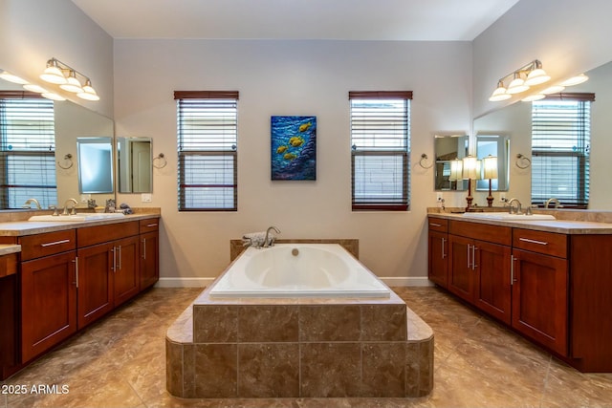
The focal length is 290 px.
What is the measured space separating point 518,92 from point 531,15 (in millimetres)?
669

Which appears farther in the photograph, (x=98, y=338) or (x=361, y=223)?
(x=361, y=223)

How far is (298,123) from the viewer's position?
3256 mm

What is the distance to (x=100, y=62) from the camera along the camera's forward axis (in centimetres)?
311

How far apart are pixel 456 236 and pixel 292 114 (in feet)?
7.09

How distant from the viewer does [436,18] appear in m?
2.93

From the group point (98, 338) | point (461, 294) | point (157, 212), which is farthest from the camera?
point (157, 212)

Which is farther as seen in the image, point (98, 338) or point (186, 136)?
point (186, 136)

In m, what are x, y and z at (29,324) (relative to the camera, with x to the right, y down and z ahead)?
(-1.58, 0.69, 1.64)

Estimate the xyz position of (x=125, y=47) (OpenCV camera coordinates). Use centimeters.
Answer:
(-205, -178, 327)

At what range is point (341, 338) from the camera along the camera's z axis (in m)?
1.42

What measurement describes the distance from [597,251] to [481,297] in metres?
0.95

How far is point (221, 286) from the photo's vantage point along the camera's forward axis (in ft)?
5.24

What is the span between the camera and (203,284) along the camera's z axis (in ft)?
10.9

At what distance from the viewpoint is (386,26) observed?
10.0 feet

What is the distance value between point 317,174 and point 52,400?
2.69 metres

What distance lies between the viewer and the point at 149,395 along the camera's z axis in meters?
1.48

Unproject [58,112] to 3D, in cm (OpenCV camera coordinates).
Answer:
(-215, -80, 250)

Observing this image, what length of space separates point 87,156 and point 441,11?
3761mm

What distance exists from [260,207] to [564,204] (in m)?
2.78

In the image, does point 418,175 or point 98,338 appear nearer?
point 98,338

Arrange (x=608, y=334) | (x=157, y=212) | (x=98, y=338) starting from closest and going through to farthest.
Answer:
1. (x=608, y=334)
2. (x=98, y=338)
3. (x=157, y=212)

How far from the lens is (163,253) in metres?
3.32
